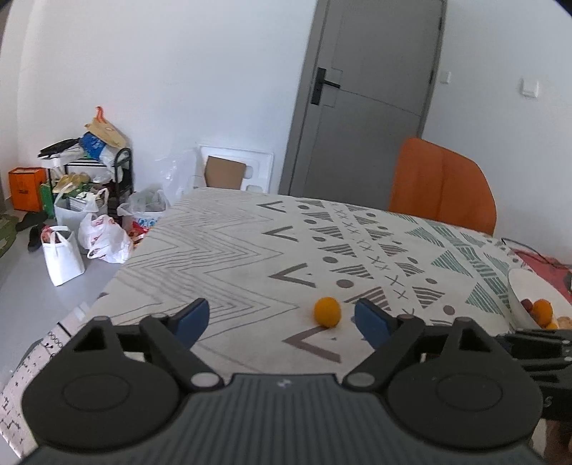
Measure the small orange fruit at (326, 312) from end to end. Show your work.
Real span ≈ 2.3 cm
Edge pixels: (313, 312), (340, 312)
Span in the image = 340 - 313 = 27 px
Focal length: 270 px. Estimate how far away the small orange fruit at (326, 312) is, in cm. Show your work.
Depth = focal length * real span / span in the image = 270 * 2.3 / 27 = 23.0 cm
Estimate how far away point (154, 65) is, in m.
1.224
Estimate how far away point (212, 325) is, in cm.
19.3
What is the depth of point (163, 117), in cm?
140.3
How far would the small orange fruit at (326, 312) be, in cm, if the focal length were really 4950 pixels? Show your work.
Depth = focal length * real span / span in the image = 4950 * 2.3 / 27 = 421.7 cm
